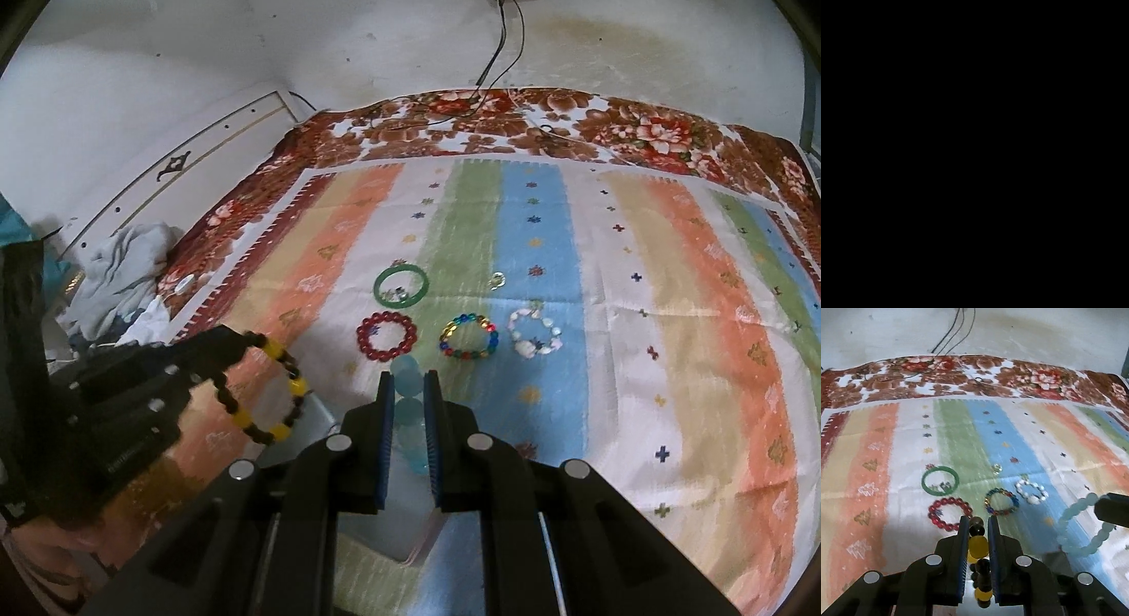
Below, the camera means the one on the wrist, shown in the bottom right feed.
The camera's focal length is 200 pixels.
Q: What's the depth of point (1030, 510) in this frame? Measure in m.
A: 0.35 metres
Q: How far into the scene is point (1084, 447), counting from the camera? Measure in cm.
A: 55 centimetres
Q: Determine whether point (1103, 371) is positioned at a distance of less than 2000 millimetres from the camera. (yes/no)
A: yes
